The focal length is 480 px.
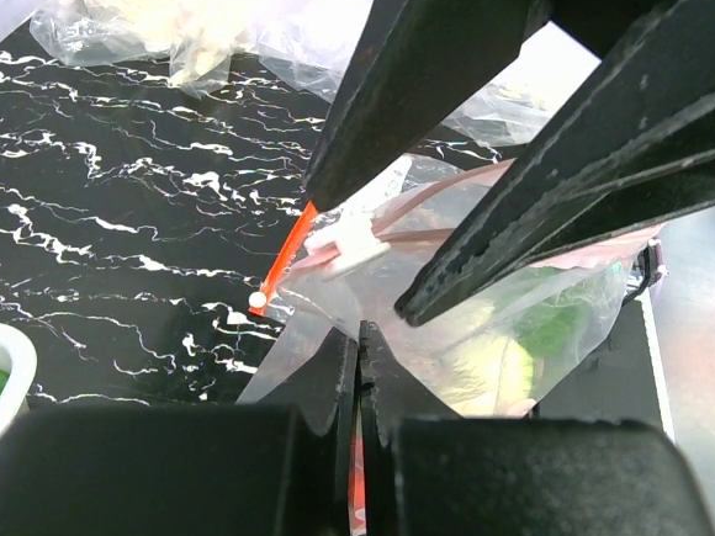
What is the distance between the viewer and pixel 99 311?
45.5cm

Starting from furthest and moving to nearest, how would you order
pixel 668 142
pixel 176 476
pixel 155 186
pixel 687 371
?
pixel 155 186 → pixel 687 371 → pixel 668 142 → pixel 176 476

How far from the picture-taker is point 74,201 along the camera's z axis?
524 millimetres

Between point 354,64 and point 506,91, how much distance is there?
0.537 metres

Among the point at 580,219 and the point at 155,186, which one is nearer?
the point at 580,219

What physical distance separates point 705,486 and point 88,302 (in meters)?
0.587

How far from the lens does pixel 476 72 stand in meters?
0.114

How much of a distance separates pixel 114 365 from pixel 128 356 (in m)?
0.014

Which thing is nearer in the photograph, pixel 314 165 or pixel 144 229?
pixel 314 165

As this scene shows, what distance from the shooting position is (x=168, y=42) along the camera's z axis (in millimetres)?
665

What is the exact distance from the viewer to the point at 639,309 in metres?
0.510

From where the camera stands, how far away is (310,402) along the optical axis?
0.083 m

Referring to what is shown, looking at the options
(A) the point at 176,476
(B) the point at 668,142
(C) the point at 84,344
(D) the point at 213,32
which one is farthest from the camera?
(D) the point at 213,32

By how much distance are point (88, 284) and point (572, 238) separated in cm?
47.9

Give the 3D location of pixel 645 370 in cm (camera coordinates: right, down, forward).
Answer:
(28.8, 10.3, 47.1)

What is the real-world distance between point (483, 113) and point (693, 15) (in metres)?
0.573

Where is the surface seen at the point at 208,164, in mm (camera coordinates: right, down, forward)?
(-176, -123, 575)

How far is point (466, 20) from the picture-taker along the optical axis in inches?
3.86

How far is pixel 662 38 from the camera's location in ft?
0.208

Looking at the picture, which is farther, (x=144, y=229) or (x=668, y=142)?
(x=144, y=229)

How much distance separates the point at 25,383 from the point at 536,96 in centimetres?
57.9

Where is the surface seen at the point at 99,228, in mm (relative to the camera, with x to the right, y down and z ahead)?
(-271, -41, 508)

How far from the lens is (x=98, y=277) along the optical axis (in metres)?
0.474
